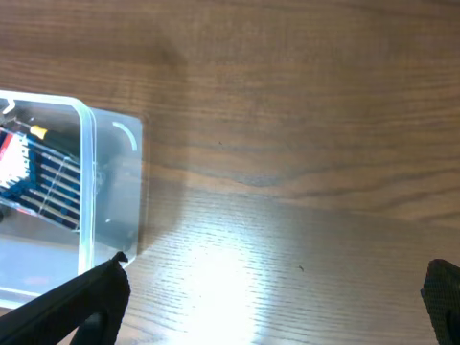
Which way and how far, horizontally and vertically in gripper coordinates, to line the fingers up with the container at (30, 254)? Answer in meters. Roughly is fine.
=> left by 0.30, down by 0.18
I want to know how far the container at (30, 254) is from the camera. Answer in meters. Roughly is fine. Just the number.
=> 0.38
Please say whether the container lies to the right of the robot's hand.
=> no
